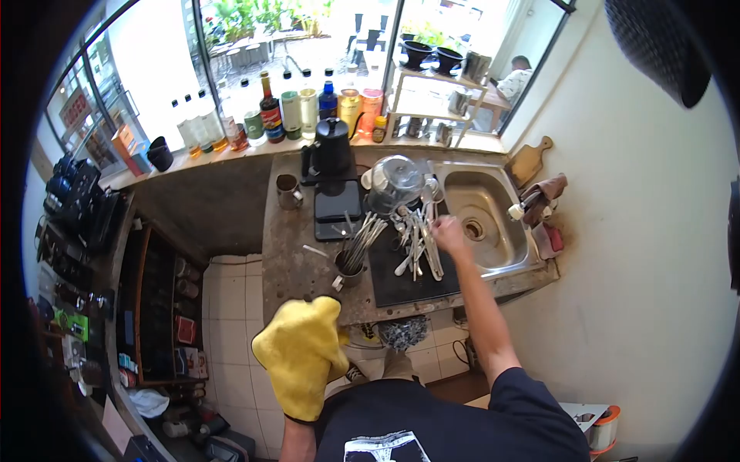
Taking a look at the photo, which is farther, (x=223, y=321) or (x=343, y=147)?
(x=223, y=321)

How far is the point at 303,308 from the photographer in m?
0.399

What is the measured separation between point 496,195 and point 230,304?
1.604 metres

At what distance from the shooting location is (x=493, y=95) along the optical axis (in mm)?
1560

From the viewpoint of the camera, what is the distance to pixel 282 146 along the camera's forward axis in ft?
2.564

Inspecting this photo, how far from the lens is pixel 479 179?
92.9 centimetres

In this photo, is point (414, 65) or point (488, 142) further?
point (488, 142)

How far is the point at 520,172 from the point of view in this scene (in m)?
0.849

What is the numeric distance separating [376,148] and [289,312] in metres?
0.679

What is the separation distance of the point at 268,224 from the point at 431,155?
25.57 inches

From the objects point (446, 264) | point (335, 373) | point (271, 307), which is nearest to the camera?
point (335, 373)

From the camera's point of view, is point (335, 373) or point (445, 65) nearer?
point (335, 373)

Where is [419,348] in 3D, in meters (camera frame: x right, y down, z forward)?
(0.213, 0.706, 1.335)

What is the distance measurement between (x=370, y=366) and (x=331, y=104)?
4.334 ft

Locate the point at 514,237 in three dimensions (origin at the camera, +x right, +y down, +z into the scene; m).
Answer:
(0.544, 0.016, 0.886)

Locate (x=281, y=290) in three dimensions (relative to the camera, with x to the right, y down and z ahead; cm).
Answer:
(-27.3, 14.9, 57.2)

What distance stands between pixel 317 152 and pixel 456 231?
0.490m

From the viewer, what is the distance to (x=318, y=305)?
15.43 inches

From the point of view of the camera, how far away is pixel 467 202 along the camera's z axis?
924 millimetres

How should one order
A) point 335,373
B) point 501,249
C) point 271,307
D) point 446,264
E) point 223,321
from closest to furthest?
point 335,373
point 271,307
point 446,264
point 501,249
point 223,321

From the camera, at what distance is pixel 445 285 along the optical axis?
65.5 centimetres

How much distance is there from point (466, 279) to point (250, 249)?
1.366m

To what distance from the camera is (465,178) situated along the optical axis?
2.993ft
